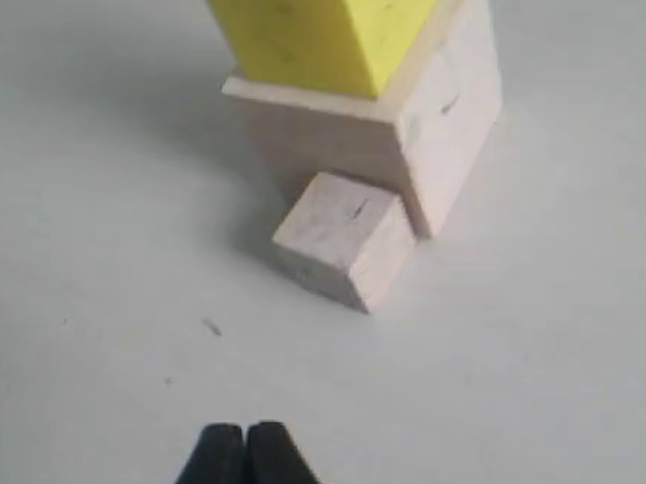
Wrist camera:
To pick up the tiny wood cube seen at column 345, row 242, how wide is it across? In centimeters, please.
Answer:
My estimate is 5.1 cm.
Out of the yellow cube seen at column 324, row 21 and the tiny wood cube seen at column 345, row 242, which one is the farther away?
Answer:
Looks like the tiny wood cube.
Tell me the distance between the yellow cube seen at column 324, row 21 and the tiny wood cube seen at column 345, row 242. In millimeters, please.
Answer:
Roughly 85 mm in a straight line.
